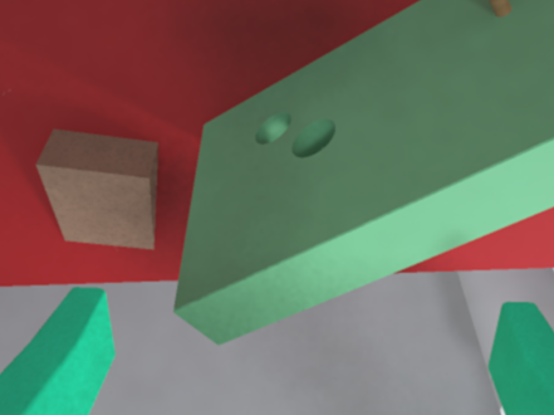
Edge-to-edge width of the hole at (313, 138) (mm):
21
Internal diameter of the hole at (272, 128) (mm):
19
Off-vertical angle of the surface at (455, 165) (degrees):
0
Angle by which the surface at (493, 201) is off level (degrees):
0
